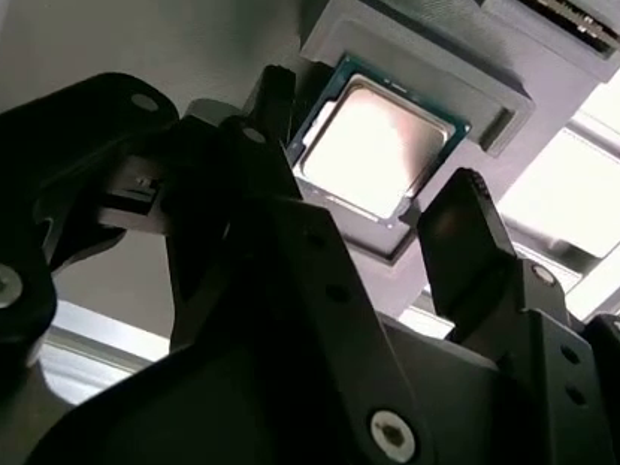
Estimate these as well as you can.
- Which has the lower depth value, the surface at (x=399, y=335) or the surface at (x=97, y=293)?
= surface at (x=399, y=335)
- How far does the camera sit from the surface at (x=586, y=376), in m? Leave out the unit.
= 0.090
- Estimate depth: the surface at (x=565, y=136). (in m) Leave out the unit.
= 0.168
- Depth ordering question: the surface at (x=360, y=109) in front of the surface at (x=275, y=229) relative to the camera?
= No.
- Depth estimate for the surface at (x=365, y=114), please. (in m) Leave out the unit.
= 0.143
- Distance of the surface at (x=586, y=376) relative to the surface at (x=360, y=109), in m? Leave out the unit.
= 0.079
